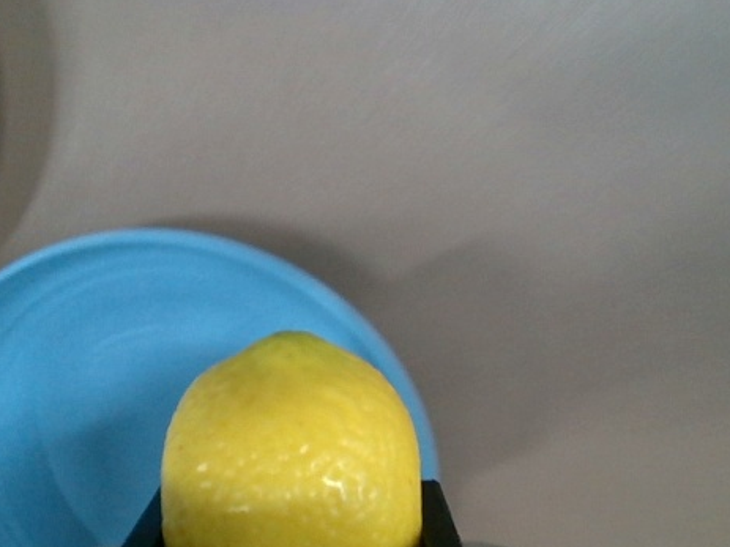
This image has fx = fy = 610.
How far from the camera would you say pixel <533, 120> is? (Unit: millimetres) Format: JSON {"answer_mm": 213}
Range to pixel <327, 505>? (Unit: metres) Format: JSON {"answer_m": 0.120}
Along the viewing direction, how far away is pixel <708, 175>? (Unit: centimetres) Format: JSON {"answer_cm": 21.7}
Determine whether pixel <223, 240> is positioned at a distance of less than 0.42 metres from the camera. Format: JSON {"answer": true}
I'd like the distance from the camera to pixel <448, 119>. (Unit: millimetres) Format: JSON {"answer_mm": 213}
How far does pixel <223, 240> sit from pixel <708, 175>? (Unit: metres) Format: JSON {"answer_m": 0.171}
